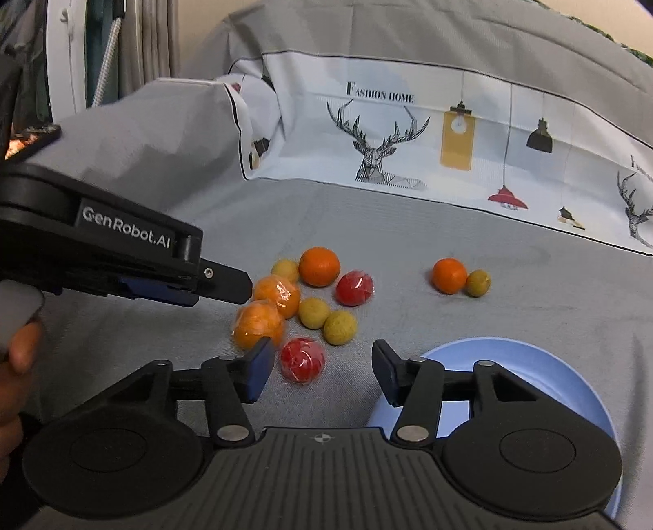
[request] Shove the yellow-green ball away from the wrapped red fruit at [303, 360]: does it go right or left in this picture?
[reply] right
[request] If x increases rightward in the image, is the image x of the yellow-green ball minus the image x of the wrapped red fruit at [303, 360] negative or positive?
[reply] positive
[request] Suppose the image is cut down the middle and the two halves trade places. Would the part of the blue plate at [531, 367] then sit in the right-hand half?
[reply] no
